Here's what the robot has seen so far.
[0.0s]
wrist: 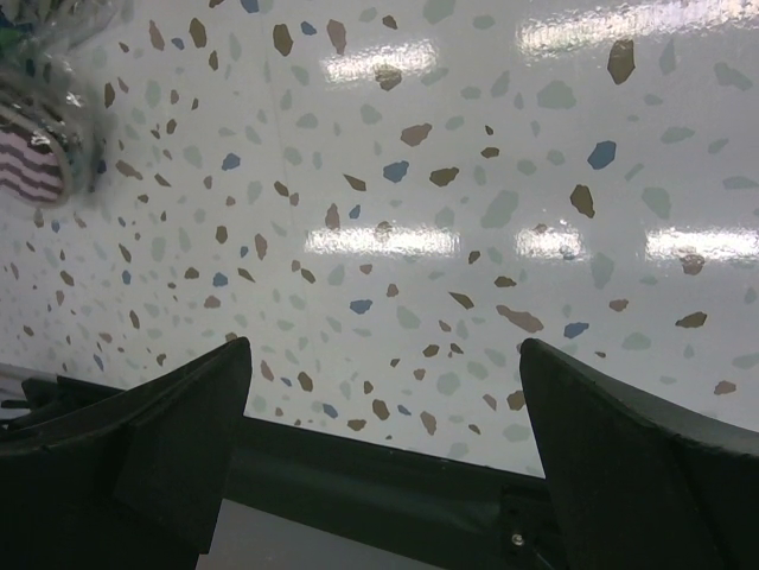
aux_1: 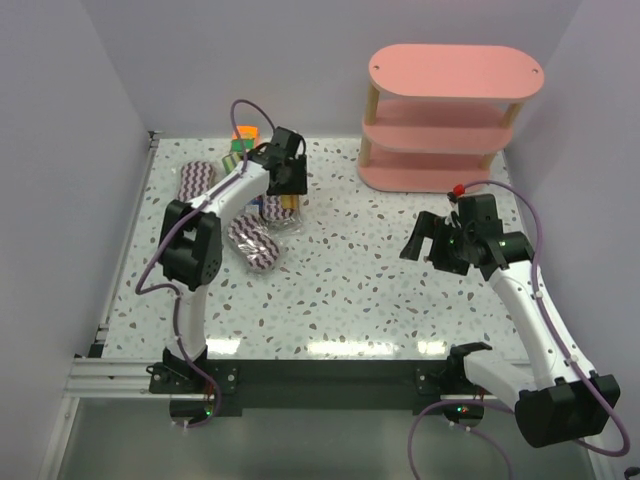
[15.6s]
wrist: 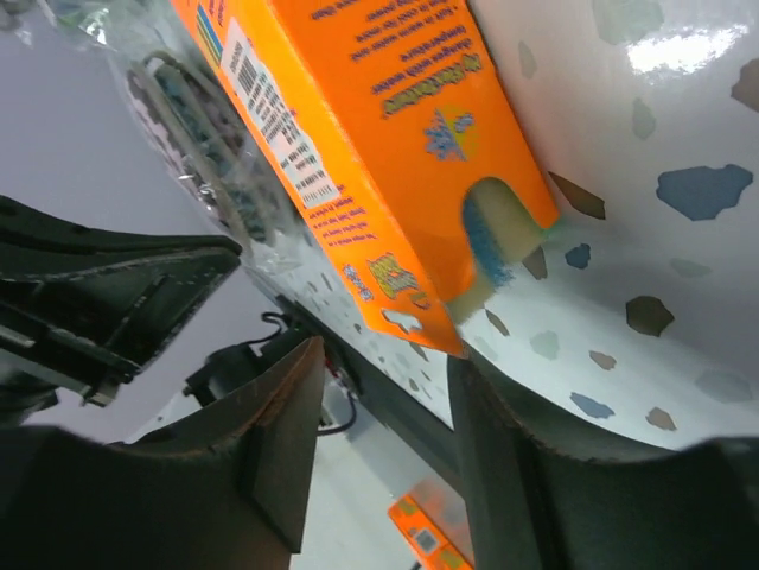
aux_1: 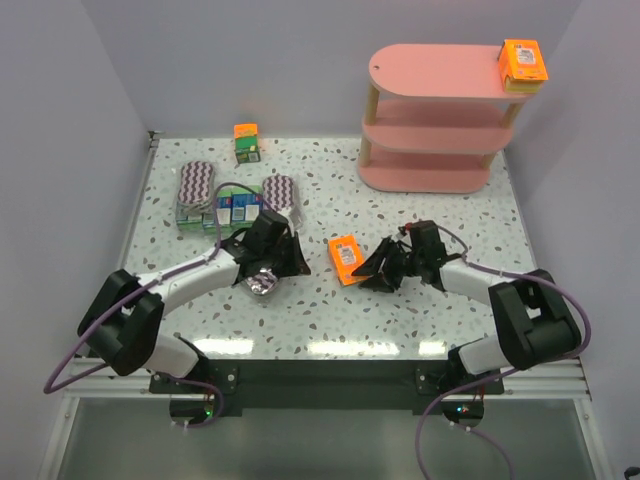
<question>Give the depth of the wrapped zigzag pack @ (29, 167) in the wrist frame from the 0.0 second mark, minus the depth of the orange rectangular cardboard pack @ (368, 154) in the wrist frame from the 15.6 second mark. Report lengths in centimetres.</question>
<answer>25.1 centimeters</answer>
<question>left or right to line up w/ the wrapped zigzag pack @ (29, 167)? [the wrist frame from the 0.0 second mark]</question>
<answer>left</answer>
